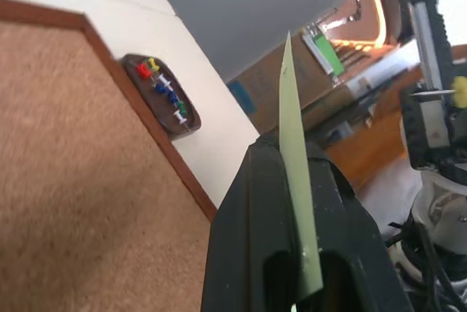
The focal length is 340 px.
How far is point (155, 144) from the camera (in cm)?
27.1
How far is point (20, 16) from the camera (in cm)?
22.1
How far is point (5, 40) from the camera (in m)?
0.200
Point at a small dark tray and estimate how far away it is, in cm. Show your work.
Location: (160, 96)
Edges: (136, 53), (190, 134)
Size in the image = √((190 − 136)² + (134 − 53)²) = 97 px
Actual size ≈ 9.5 cm
Distance = focal length × actual size / size in the image = 340 × 9.5 / 97 = 33.3 cm
